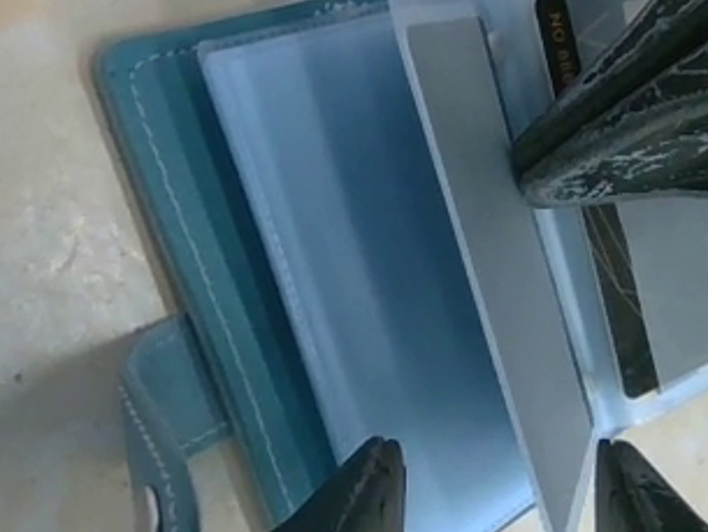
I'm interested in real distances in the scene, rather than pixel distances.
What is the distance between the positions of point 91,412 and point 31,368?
11 millimetres

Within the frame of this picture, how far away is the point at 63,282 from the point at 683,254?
12.6cm

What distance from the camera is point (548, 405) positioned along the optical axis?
180mm

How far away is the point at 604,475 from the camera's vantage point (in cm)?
12.8

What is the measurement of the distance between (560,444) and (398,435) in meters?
0.032

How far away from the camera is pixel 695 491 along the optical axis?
23.5cm

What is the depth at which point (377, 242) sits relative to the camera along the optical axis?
16.8 centimetres

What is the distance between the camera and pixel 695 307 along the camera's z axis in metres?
0.210

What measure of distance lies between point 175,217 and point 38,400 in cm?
3.3

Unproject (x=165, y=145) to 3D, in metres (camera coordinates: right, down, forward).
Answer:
(-0.027, -0.017, 0.155)

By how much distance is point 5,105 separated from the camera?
0.486ft

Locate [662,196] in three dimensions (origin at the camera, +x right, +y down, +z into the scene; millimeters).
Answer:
(59, -13, 185)

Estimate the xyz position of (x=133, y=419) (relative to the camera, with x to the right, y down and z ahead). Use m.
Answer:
(-0.028, 0.020, 0.132)

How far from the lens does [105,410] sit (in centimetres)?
15.4

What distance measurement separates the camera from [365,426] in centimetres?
16.5

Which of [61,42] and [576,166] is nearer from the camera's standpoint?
[61,42]

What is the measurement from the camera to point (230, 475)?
164 mm

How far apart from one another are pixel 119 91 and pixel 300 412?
55 mm

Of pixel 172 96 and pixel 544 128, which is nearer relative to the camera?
pixel 172 96
